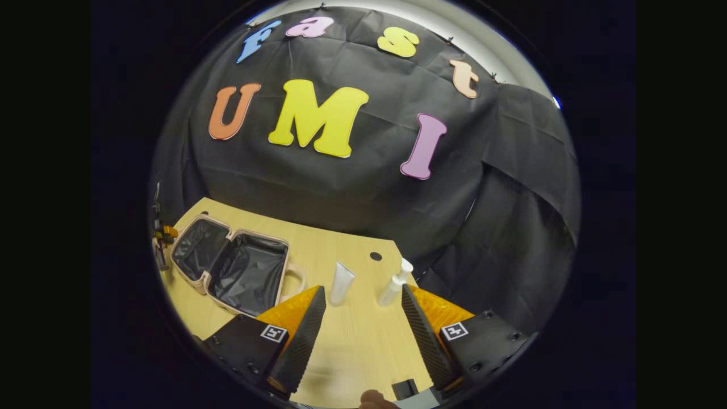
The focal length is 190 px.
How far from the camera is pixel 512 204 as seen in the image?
0.721 metres

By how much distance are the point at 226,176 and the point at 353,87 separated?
0.718 metres

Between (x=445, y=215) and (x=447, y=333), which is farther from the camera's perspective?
(x=445, y=215)

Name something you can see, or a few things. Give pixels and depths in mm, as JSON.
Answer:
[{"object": "pink suitcase", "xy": [250, 274], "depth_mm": 446}, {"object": "white tube", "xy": [342, 283], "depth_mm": 423}, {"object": "wooden table", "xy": [352, 341], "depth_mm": 397}, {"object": "white pump bottle", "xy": [395, 284], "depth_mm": 498}]

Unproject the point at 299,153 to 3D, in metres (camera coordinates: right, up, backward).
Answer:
(-0.247, 0.318, -0.686)

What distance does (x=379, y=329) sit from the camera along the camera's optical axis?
458 mm

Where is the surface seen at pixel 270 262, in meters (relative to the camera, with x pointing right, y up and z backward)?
(-0.278, -0.142, -0.524)

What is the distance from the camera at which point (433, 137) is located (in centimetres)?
70.6

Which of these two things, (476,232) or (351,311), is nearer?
(351,311)

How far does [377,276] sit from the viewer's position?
691 mm

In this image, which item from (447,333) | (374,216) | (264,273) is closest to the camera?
(447,333)

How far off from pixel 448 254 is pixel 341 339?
3.082ft

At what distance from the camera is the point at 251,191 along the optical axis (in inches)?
29.35

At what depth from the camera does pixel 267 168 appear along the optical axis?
2.288ft

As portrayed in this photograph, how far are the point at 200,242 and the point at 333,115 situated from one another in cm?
70.7

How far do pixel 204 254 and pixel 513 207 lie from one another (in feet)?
4.243

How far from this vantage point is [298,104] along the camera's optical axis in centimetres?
57.9

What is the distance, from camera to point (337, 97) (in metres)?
0.584
